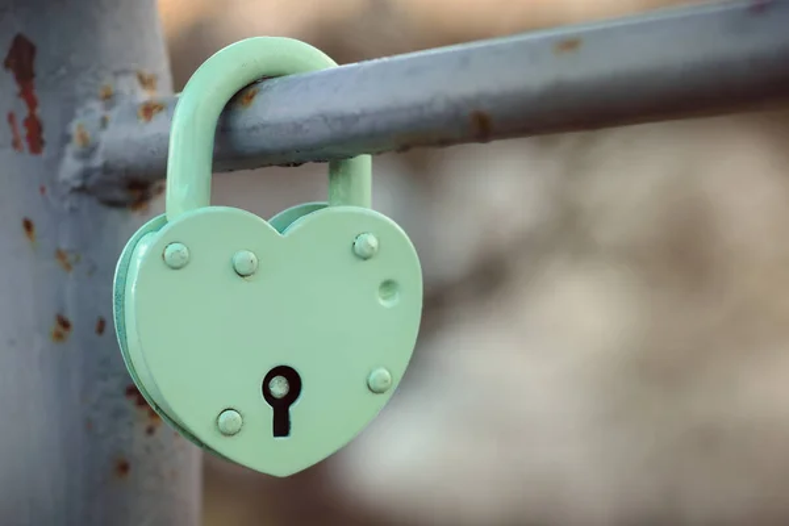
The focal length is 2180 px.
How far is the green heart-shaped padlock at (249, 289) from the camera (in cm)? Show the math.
Edges: (266, 38), (266, 474)
Actual span ≈ 8.8 cm
Apparent span = 474 - 38 = 436 px
Depth = focal length * actual span / apparent span = 2180 * 8.8 / 436 = 44.0 cm
